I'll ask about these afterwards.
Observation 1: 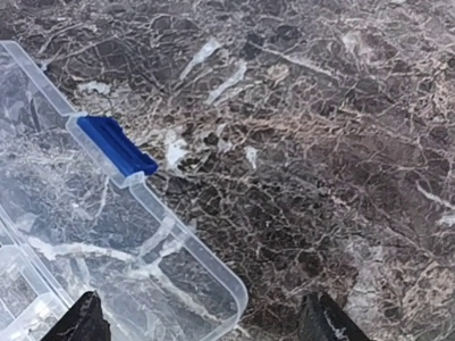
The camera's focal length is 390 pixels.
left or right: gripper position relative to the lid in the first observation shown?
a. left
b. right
b.

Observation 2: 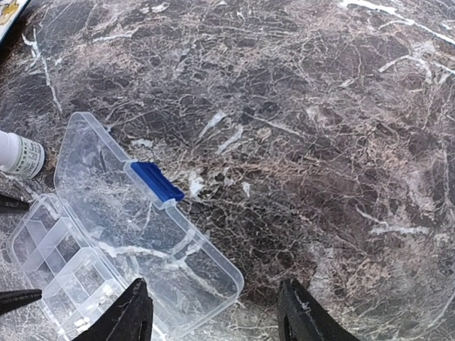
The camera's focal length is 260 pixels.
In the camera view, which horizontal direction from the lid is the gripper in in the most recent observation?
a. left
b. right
b.

